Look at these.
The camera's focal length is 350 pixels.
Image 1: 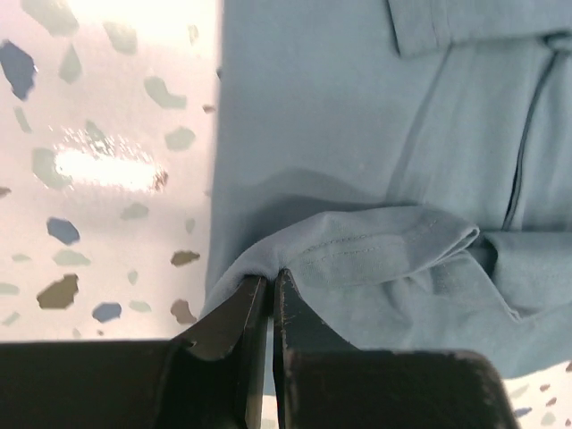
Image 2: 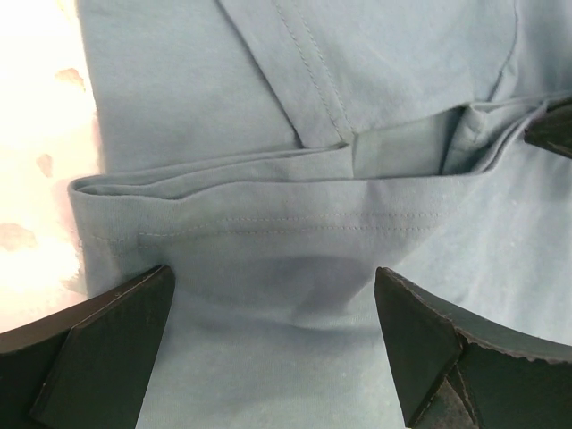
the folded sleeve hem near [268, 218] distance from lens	15.1 cm
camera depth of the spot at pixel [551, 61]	19.3 cm
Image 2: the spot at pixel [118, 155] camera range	13.2 cm
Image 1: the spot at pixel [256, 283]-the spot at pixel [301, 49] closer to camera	the spot at pixel [256, 283]
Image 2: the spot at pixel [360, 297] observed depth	17.3 cm
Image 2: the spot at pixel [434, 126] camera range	17.5 cm
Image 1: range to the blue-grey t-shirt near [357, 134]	17.8 cm
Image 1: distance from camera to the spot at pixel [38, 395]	3.0 cm
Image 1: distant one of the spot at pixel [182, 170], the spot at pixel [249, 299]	the spot at pixel [182, 170]
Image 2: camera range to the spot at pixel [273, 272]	16.0 cm
